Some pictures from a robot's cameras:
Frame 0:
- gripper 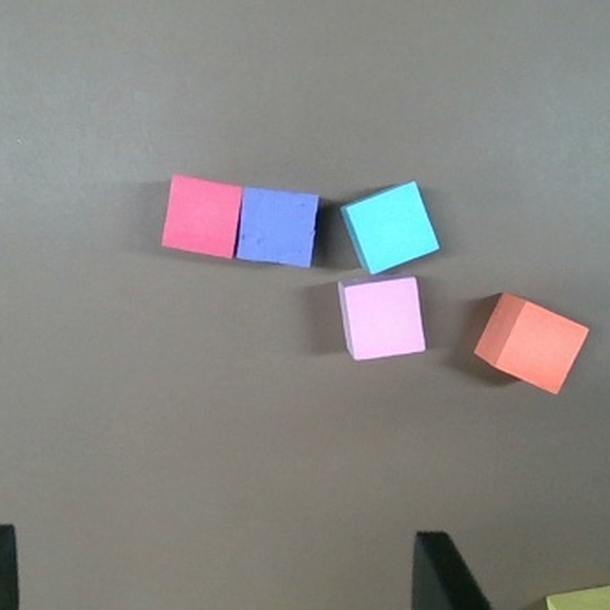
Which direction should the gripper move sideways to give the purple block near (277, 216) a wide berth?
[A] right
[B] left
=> B
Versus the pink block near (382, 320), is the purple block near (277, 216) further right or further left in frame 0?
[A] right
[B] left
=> B
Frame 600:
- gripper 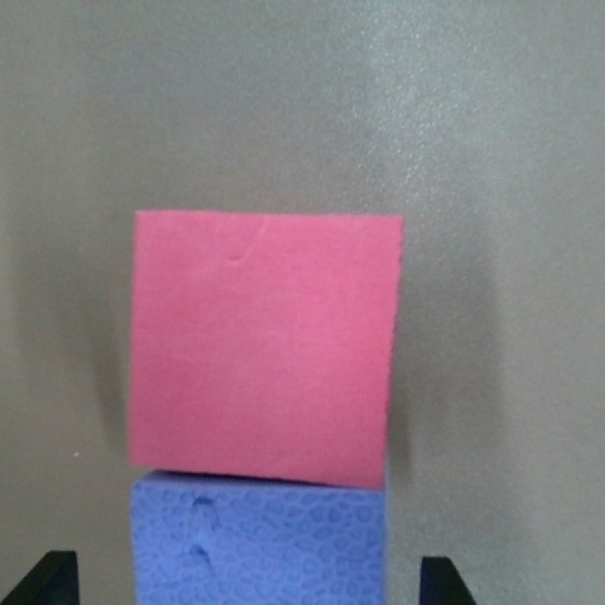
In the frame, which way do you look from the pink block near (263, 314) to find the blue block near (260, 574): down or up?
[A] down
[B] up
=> A
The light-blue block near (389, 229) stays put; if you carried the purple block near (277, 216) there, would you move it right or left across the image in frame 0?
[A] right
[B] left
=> A
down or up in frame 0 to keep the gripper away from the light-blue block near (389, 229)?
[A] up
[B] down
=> B
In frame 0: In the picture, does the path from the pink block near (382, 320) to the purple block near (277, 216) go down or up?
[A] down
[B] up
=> B
